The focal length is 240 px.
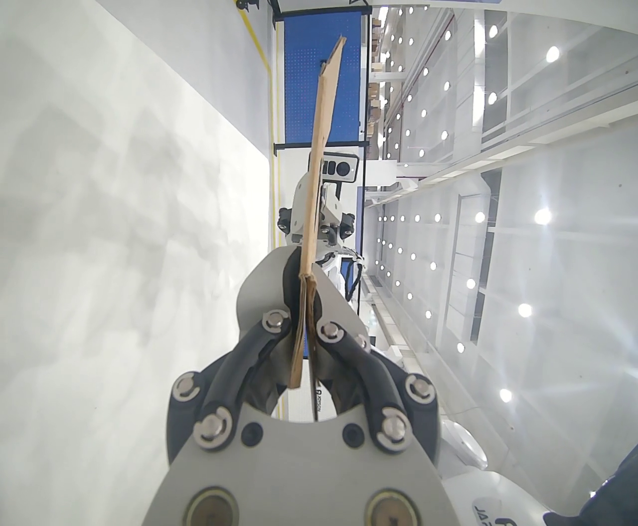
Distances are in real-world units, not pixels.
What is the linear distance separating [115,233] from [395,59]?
26.528 feet

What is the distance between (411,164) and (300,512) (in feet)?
20.784

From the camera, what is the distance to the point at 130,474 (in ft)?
0.747

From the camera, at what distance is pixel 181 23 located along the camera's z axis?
110.8 centimetres

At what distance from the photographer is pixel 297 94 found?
277.1cm

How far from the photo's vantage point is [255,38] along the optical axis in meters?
2.129

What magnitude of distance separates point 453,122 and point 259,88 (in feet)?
14.417

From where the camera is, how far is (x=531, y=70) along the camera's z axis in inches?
118.60

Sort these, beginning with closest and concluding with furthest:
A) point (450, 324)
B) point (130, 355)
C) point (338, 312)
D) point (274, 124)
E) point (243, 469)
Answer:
point (243, 469)
point (338, 312)
point (130, 355)
point (274, 124)
point (450, 324)

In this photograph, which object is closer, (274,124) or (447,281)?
(274,124)

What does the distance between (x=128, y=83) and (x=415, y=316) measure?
716.4 cm

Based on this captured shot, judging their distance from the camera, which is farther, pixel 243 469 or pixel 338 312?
pixel 338 312

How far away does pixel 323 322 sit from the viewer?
0.094 m

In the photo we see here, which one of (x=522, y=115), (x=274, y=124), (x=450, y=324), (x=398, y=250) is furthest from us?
(x=398, y=250)

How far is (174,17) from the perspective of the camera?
1.050m

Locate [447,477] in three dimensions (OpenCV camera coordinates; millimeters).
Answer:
(285, 419, 442)

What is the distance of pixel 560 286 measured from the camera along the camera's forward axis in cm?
309.8

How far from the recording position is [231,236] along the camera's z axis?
457 millimetres

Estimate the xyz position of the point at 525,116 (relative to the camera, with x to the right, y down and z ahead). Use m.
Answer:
(3.272, -2.237, 3.241)

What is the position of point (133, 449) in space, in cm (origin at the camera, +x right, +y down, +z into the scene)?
(-18.0, 19.2, 23.4)

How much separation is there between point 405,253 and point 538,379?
4.240 meters

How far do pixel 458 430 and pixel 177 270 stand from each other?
2.132 feet

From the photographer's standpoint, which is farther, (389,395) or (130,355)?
(130,355)
